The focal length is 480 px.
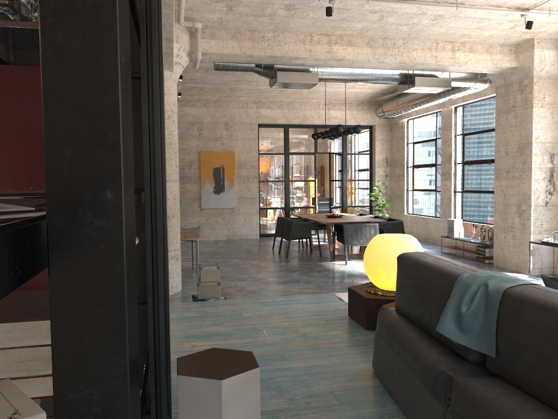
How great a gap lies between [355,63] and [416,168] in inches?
230

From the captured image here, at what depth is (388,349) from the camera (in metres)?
2.45

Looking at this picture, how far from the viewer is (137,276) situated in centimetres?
216

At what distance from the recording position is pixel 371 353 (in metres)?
3.01

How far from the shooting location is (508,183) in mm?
8168

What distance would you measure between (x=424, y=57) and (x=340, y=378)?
603cm

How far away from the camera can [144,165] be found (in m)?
1.18

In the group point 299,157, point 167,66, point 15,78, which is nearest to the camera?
point 15,78

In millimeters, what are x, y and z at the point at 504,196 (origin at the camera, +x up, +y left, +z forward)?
(229, -3862, 8282)

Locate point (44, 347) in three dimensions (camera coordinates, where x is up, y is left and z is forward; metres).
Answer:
(-0.35, 0.59, 1.22)

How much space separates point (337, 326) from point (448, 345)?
1609 mm

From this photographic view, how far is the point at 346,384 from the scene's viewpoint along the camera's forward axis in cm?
254

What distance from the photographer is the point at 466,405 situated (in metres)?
1.63

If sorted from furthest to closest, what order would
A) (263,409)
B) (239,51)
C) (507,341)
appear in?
(239,51) > (263,409) > (507,341)

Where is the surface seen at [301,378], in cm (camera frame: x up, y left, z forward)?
(-92, -12, 263)

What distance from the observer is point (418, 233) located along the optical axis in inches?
486

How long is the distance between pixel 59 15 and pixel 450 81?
8.55 metres

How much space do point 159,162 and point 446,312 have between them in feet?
4.24

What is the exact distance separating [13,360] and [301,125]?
12.6m

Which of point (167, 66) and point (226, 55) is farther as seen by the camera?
point (226, 55)

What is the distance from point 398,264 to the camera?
8.46 ft

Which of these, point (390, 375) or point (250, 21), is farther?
point (250, 21)

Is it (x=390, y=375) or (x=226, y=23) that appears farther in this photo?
(x=226, y=23)
